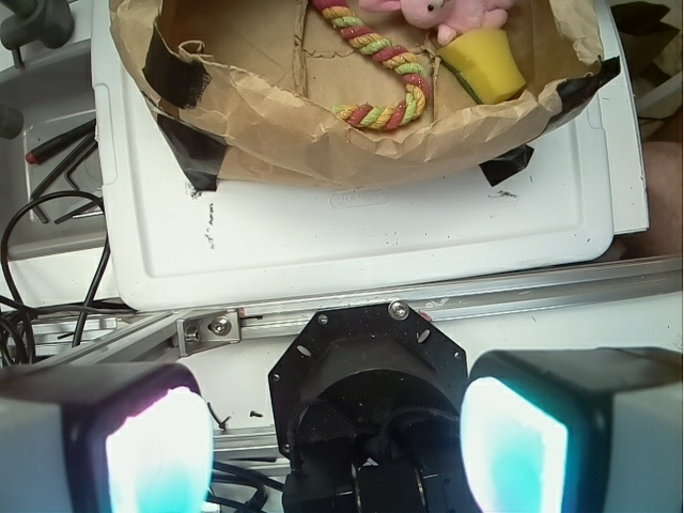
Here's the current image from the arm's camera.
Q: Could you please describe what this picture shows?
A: A robot's gripper with two brightly glowing fingertips faces a white plastic lid, on which sits a brown paper container holding a colourful twisted rope, a pink plush toy and a yellow cup-like object.
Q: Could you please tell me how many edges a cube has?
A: A cube has twelve edges.
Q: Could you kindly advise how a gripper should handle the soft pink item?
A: Grip it gently around its body.
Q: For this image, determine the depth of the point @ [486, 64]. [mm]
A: 251 mm
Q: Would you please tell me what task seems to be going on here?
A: The robot seems to be set up to pick items out of or place them into a paper container.
